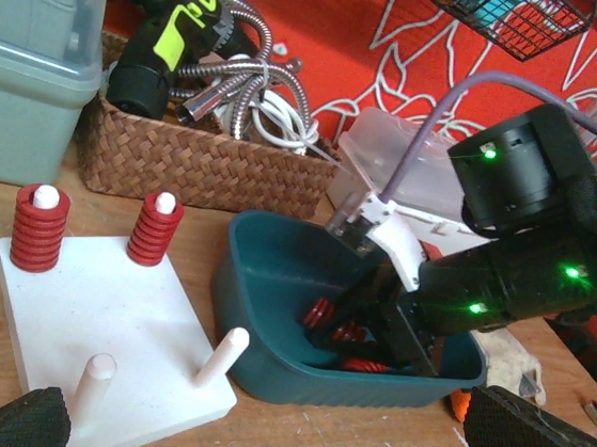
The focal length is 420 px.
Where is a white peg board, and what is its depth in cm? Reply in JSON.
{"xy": [99, 303], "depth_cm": 28.3}
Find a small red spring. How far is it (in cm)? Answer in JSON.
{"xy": [37, 228], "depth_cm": 25.0}
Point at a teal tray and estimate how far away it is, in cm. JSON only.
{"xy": [282, 264], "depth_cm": 41.3}
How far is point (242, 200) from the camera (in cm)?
44.1
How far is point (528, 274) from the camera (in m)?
0.25
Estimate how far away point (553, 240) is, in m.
0.25
